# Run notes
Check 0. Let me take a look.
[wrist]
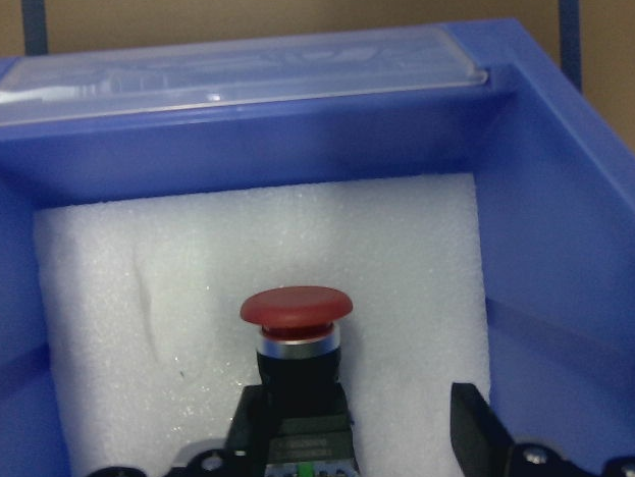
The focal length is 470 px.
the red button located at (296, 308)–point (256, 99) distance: 7 cm.
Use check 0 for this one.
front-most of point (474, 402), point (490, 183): Point (474, 402).
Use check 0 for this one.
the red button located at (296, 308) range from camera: 15 cm.
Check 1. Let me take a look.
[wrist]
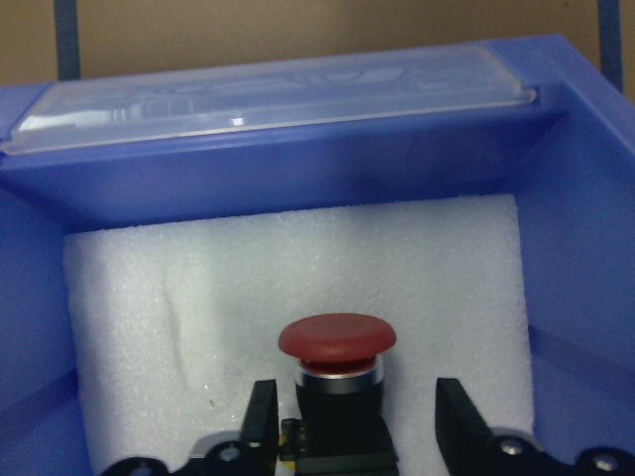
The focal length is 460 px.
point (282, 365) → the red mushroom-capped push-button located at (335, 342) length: 4 cm.
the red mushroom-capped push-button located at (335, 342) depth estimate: 14 cm.
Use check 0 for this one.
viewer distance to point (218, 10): 21 cm.
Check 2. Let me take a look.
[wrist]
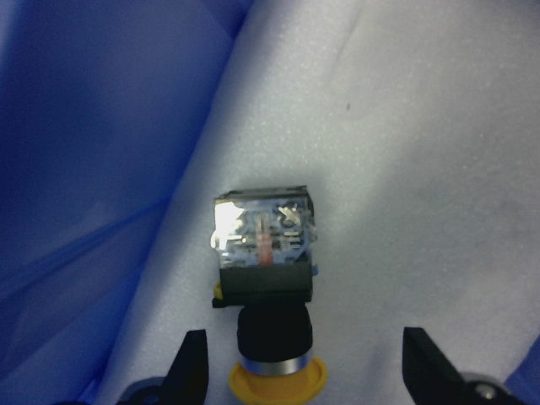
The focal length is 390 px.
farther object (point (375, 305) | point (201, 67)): Point (375, 305).
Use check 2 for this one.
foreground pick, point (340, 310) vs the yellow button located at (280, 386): The yellow button located at (280, 386).
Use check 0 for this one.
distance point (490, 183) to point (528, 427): 9 cm.
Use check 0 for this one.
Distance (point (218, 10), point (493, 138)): 13 cm.
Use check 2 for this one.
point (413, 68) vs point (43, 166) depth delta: 8 cm.
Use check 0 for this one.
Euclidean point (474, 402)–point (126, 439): 13 cm.
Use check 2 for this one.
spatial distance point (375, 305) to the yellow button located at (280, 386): 5 cm.
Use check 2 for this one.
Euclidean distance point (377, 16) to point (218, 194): 9 cm.
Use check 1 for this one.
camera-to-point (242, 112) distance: 14 cm.
